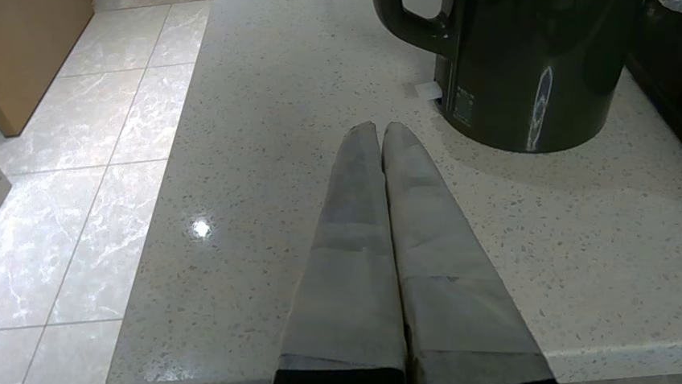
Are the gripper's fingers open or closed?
Closed, or nearly so
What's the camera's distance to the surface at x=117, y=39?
approximately 2.43 m
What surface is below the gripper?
A pale speckled countertop
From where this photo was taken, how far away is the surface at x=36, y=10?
approximately 2.11 m
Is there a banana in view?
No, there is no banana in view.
